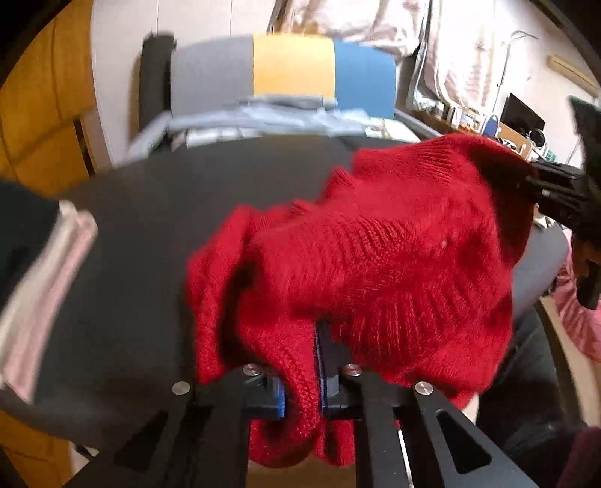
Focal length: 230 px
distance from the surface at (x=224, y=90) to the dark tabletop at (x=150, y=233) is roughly 90.6 cm
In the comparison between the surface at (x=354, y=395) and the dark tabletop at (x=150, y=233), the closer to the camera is the surface at (x=354, y=395).
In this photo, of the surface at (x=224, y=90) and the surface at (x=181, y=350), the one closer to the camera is the surface at (x=181, y=350).
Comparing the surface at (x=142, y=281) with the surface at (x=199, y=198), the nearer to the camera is the surface at (x=142, y=281).
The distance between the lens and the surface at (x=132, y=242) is 23.4 cm.
